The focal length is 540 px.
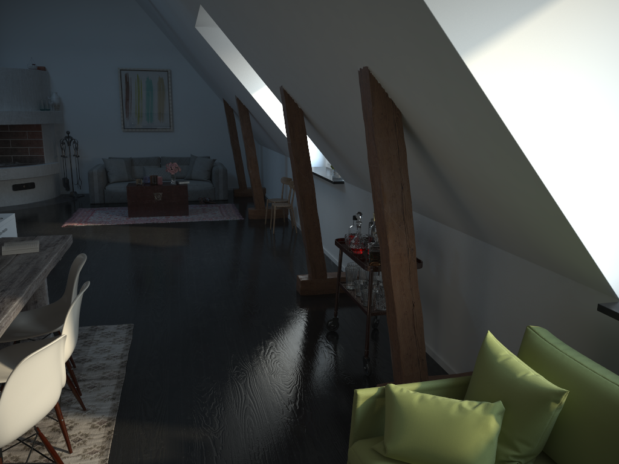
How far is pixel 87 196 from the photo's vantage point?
10255 mm

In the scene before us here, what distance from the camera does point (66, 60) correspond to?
10.0 m

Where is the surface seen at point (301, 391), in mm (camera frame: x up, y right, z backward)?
(-968, -50, -3257)

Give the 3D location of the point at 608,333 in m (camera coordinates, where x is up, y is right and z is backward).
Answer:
(-0.41, 1.21, -2.17)

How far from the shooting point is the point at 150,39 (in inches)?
405

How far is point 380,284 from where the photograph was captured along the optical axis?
3.66 m

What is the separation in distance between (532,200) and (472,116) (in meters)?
0.42

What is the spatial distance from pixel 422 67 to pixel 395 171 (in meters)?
0.70

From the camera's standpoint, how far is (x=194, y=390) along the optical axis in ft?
10.7

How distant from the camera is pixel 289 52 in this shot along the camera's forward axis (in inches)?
138

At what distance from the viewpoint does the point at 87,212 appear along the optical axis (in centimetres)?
870

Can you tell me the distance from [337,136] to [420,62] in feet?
7.27

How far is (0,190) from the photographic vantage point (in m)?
9.12

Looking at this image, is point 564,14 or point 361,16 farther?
point 361,16

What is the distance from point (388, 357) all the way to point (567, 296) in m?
1.57

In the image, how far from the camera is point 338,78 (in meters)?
3.01

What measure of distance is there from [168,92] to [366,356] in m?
8.53

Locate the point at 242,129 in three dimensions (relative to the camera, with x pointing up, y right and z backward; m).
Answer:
(1.53, -1.00, -8.00)

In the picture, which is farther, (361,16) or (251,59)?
(251,59)

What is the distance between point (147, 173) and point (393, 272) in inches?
319

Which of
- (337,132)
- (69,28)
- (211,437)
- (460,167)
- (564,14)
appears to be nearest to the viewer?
(564,14)

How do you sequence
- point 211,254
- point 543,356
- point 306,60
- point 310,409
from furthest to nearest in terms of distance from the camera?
point 211,254, point 306,60, point 310,409, point 543,356
